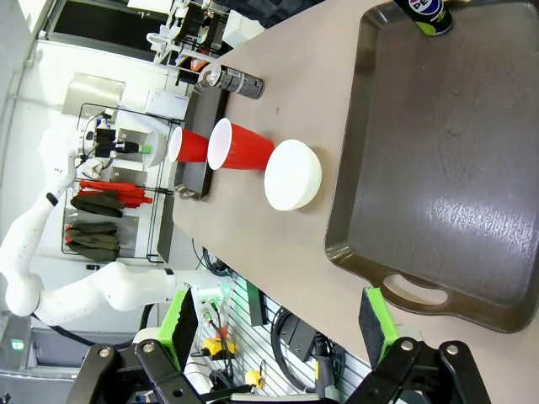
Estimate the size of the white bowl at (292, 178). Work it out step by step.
Actual size ≈ 10.7 cm
Edges: (293, 140), (293, 209)
Apparent size = 209 - 140 = 69 px
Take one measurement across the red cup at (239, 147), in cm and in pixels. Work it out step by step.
Actual size ≈ 7.7 cm
Edges: (230, 168), (247, 130)
Apparent size = √((247 - 230)² + (168 - 130)²) = 42 px
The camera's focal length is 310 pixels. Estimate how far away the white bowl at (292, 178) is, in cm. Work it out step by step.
Distance from the camera = focal length · actual size / apparent size = 310 · 10.7 / 69 = 48.1 cm
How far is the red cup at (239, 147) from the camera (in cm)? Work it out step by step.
Distance from the camera = focal length · actual size / apparent size = 310 · 7.7 / 42 = 56.8 cm
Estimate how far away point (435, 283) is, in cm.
29.6
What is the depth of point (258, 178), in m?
0.626
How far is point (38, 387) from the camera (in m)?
2.632
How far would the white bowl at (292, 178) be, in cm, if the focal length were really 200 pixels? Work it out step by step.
Distance from the camera = focal length · actual size / apparent size = 200 · 10.7 / 69 = 31.0 cm
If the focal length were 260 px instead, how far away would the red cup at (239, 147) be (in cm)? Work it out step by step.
Distance from the camera = focal length · actual size / apparent size = 260 · 7.7 / 42 = 47.7 cm
